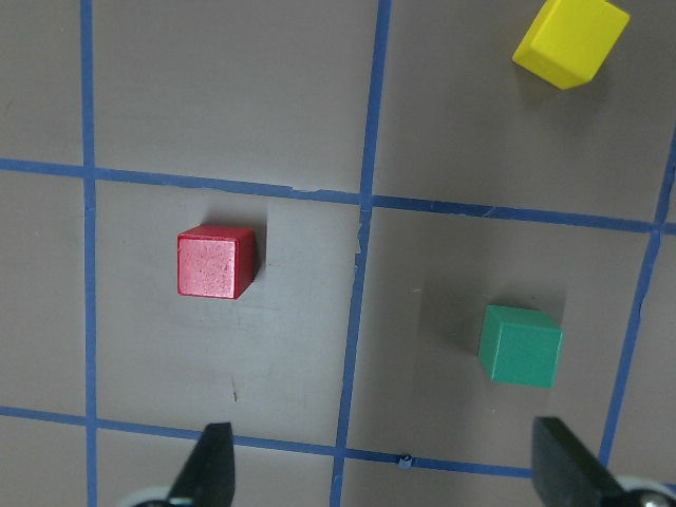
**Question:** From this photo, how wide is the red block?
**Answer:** 6.5 cm

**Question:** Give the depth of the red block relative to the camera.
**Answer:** 37.1 cm

